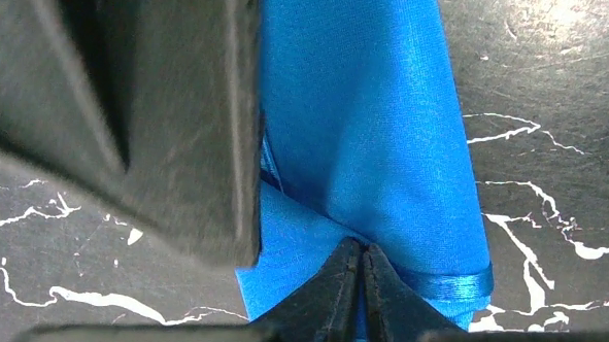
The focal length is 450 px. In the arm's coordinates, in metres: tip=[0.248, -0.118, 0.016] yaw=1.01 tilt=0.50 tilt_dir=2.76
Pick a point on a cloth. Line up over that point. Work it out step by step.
Cloth: pixel (366, 161)
Going straight down, the gripper lands at: (360, 239)
Error right in the picture ≈ 0.002 m
Error up in the picture ≈ 0.031 m
Picture right, in the arm's axes = (cos(yaw), sin(yaw)) = (cos(1.01), sin(1.01)) = (0.532, 0.847)
Picture up, in the arm's axes = (-sin(yaw), cos(yaw)) = (-0.847, 0.532)
Move = error right · picture right + error up · picture up = 0.002 · (0.532, 0.847) + 0.031 · (-0.847, 0.532) = (-0.025, 0.018) m
New position = tip + move = (0.248, -0.118) + (-0.025, 0.018) = (0.223, -0.100) m
Length of the move = √((-0.025)² + 0.018²) = 0.031 m
Lined up already (within 0.02 m)? 0.031 ≥ 0.02, so no
